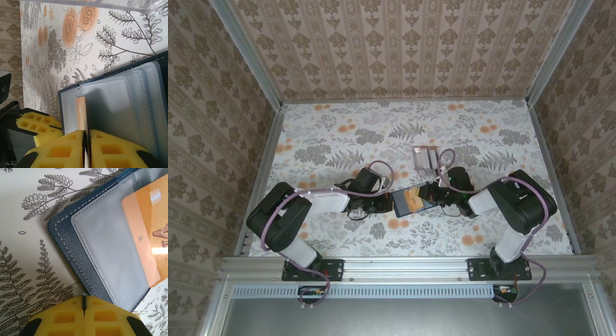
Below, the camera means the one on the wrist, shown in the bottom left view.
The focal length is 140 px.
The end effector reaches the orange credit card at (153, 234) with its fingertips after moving 5.5 centimeters to the right, 3.8 centimeters up and 3.3 centimeters forward.
